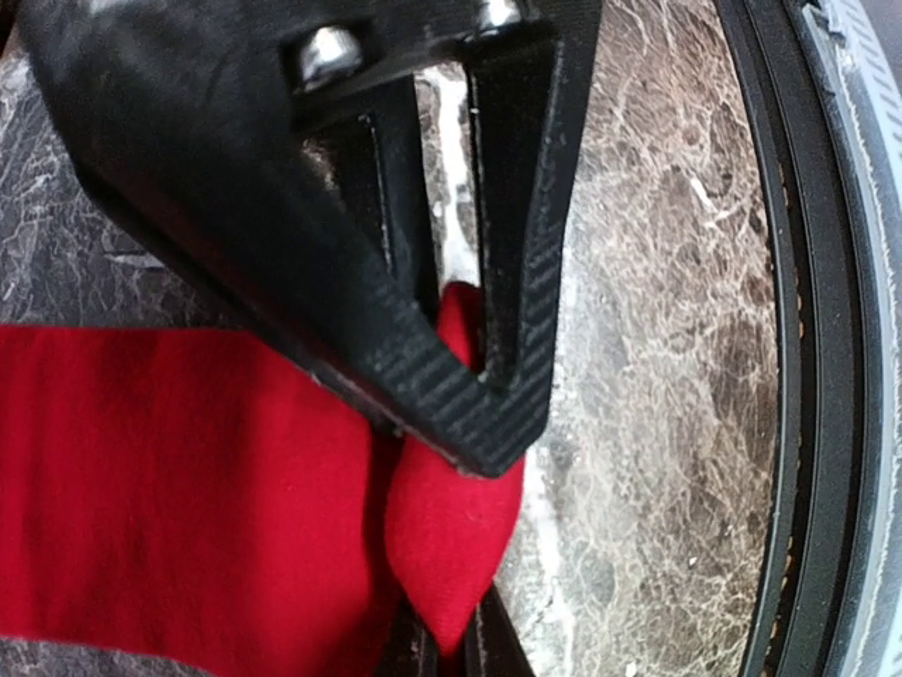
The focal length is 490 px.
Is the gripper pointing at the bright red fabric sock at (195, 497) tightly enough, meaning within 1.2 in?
No
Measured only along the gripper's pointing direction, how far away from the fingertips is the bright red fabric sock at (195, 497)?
0.3 in
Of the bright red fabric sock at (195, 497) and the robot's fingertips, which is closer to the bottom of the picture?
The robot's fingertips
